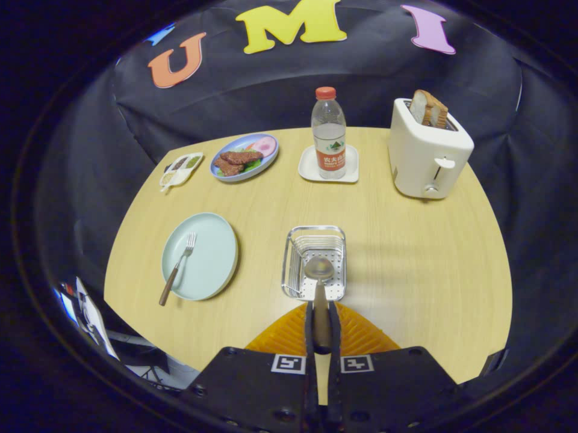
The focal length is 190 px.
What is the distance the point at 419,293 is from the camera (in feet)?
0.760

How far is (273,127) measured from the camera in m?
0.706

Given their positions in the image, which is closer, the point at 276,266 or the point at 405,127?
the point at 405,127

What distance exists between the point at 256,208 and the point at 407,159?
12.51 inches

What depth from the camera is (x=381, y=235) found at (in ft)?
1.019

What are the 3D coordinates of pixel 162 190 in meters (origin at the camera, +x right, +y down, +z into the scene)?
(-0.426, -0.099, 0.532)

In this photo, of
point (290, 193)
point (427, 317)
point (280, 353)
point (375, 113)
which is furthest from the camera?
point (375, 113)

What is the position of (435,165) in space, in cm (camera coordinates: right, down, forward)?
(22.7, -9.8, 23.2)

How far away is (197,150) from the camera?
2.238ft

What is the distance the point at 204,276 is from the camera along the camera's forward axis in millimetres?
348

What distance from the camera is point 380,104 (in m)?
0.503

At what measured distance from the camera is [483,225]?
25.0 centimetres

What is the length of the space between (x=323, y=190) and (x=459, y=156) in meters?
0.280

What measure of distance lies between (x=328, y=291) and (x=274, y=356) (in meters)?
0.233

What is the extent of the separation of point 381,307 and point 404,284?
0.058 m

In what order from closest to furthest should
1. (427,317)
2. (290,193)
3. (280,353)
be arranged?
(280,353)
(427,317)
(290,193)

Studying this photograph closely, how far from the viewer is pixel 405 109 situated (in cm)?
26.0

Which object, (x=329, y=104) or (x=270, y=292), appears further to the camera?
(x=270, y=292)

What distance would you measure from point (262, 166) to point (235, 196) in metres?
0.105

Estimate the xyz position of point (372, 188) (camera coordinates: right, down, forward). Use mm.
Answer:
(172, -68, 373)

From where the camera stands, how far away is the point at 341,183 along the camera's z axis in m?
0.402

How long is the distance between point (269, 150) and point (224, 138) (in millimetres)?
300

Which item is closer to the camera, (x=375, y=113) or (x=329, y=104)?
(x=329, y=104)
